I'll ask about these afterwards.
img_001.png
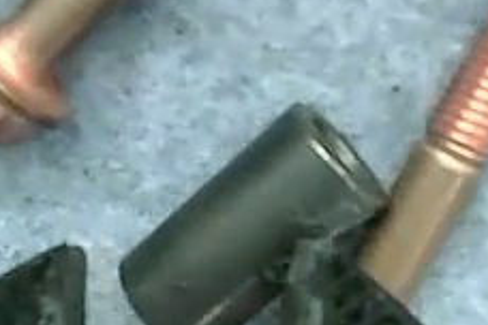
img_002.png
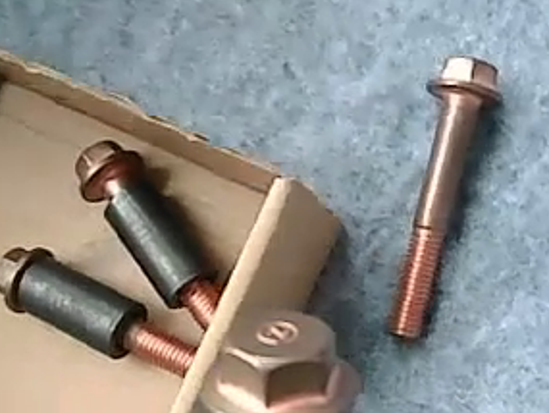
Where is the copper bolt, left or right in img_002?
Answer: right
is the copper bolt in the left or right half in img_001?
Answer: right
